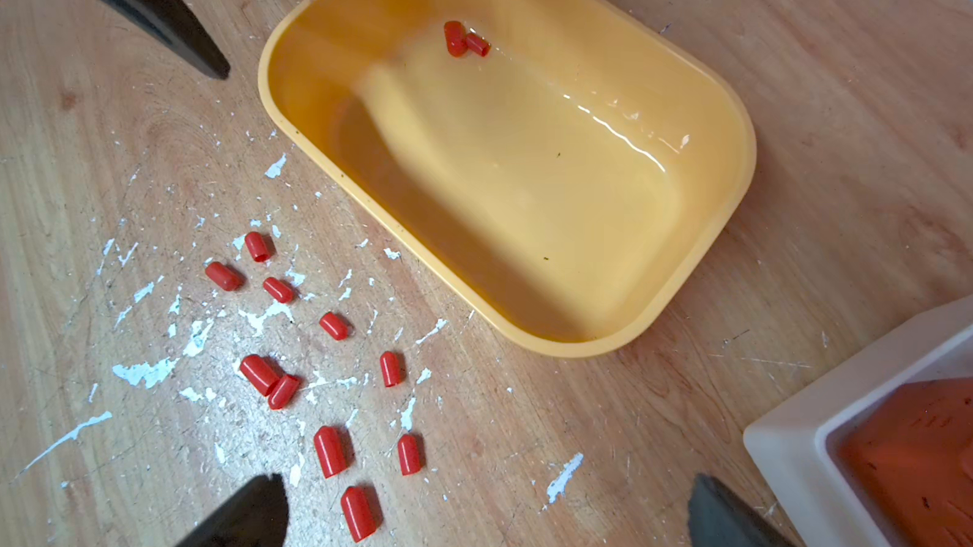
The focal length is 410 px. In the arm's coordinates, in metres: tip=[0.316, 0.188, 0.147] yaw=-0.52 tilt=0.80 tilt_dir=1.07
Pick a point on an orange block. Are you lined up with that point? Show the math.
Orange block: at (948, 481)
Spot straight below the gripper: (500, 457)
Gap right in the picture ≈ 0.178 m
Gap up in the picture ≈ -0.002 m
Picture right, in the arm's axes = (cos(yaw), sin(yaw)) = (cos(-0.52), sin(-0.52)) = (0.868, -0.497)
Picture up, in the arm's axes = (-sin(yaw), cos(yaw)) = (0.497, 0.868)
Move = gap right * picture right + gap up * picture up = 0.178 * (0.868, -0.497) + (-0.002) * (0.497, 0.868) = (0.154, -0.090) m
Goal = tip + move = (0.316, 0.188) + (0.154, -0.090) = (0.470, 0.098) m
Length of the move = sqrt(0.154^2 + (-0.090)^2) = 0.178 m
Lined up (within 0.02 m)? 0.178 >= 0.02, so no
